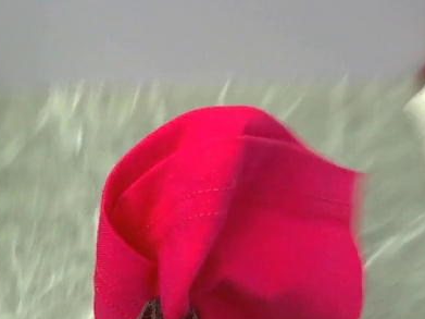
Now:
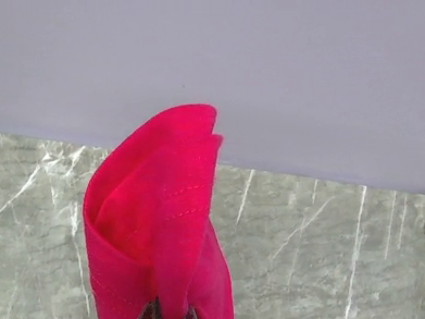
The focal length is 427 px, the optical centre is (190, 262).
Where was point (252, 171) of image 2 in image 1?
[225, 86]
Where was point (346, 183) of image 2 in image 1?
[318, 83]
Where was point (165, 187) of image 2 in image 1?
moved
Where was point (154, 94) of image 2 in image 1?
[114, 22]
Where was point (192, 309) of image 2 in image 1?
on the gripper
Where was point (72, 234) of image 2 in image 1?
[77, 150]
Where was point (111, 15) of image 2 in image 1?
out of view
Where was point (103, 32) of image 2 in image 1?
out of view
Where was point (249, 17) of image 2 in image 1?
out of view
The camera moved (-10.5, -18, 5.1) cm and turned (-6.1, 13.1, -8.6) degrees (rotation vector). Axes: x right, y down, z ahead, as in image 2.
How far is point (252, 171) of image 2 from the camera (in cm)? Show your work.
In image 1: (225, 86)
Lens distortion: small
Corrected for the turn = (225, 86) rotated by (6.1, -13.1, 8.6) degrees = (157, 30)
Disparity in y = 30 - 171 = -141 px
Pixels from centre = 30 - 262 = -232 px
Depth = (focal length · move down - pixels from centre · move ahead) / disparity = (427 · (-18) - (-232) · 5.1) / (-141) = (-7686 - (-1183.2)) / (-141) = -6502.8 / (-141) = 46.1 cm
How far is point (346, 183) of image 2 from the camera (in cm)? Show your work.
In image 1: (318, 83)
Lens distortion: small
Corrected for the turn = (318, 83) rotated by (6.1, -13.1, 8.6) degrees = (249, 52)
Disparity in y = 52 - 183 = -131 px
Pixels from centre = 52 - 262 = -210 px
Depth = (focal length · move down - pixels from centre · move ahead) / disparity = (427 · (-18) - (-210) · 5.1) / (-131) = (-7686 - (-1071)) / (-131) = -6615 / (-131) = 50.5 cm
